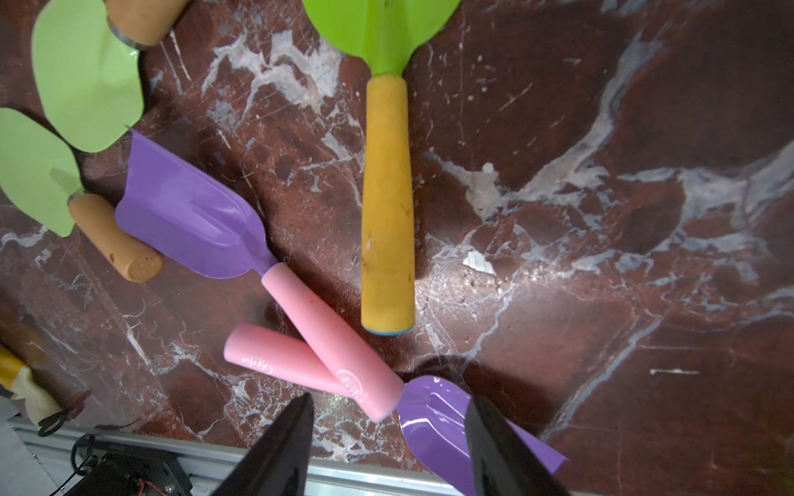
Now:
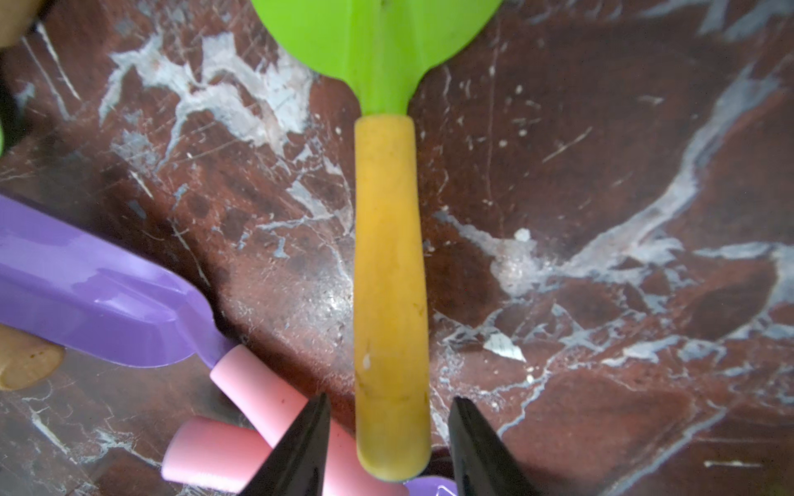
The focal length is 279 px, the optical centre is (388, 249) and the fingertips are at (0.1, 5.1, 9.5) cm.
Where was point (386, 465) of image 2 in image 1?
[380, 321]
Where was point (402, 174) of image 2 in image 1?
[396, 115]
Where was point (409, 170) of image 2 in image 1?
[401, 113]
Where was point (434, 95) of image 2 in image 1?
[422, 65]
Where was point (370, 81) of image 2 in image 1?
[377, 55]
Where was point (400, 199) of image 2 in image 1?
[393, 132]
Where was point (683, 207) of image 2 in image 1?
[605, 141]
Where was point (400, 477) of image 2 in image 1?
[389, 331]
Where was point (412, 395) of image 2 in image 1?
[399, 269]
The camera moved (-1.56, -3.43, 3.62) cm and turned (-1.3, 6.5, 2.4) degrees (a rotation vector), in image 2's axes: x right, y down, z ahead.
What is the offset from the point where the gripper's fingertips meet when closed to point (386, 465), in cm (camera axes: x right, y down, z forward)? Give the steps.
Match in image 1: (380, 321)
Lens distortion: small
With the camera's turn undone = (380, 321) rotated by (1.3, -6.5, -2.4) degrees = (351, 316)
Shift in y = 316 − 465 = -149 px
Pixels from centre = 316 − 249 = 67 px
Depth = (focal length × move down − pixels from centre × move ahead) / shift = (279 × (-3.43) − 67 × 3.62) / (-149) = (-956.97 − 242.54) / (-149) = -1199.51 / (-149) = 8.1 cm
Right of the camera ≈ 0.0 cm
Down from the camera ≈ 5.8 cm
Offset = (right, down, depth) − fingertips = (0.0, 5.8, 8.1) − (0.1, 5.1, 9.5) = (-0.1, 0.7, -1.4) cm
Would closing now pinch that exact spot? yes
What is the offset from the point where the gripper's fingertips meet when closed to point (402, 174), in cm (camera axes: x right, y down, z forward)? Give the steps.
Match in image 1: (396, 115)
Lens distortion: small, but non-square pixels can throw off triangulation
Depth by eye ≈ 7.7 cm
Right of the camera ≈ 0.4 cm
Down from the camera ≈ -1.9 cm
Offset = (right, down, depth) − fingertips = (0.4, -1.9, 7.7) − (0.1, 5.1, 9.5) = (0.3, -7.0, -1.8) cm
Would closing now pinch that exact spot? no
